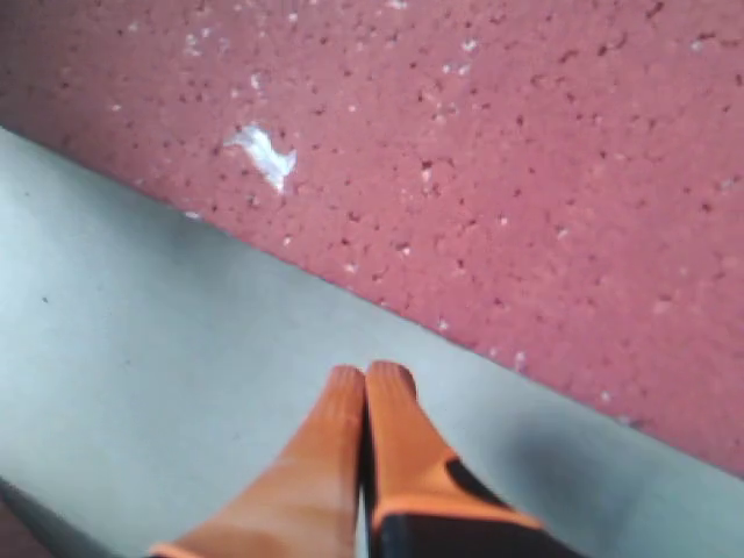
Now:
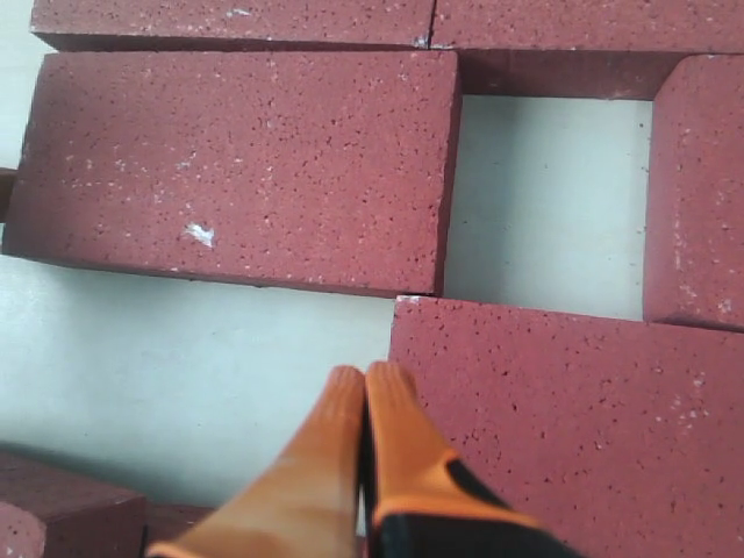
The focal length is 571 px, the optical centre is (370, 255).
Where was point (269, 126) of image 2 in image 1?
out of view
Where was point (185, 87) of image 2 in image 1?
out of view
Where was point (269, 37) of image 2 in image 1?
out of view
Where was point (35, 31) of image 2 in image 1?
out of view
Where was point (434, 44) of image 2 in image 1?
out of view
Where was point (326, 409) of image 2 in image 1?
on the gripper
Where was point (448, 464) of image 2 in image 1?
on the gripper
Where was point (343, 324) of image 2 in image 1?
out of view
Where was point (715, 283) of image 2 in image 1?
out of view
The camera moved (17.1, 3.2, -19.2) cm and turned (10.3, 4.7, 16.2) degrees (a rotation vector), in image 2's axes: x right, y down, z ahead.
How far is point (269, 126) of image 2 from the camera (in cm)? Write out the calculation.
In image 1: out of view, so can't triangulate
Estimated depth ≈ 29.2 cm
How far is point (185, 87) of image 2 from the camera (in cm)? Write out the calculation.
In image 1: out of view, so can't triangulate
Estimated depth ≈ 30.6 cm
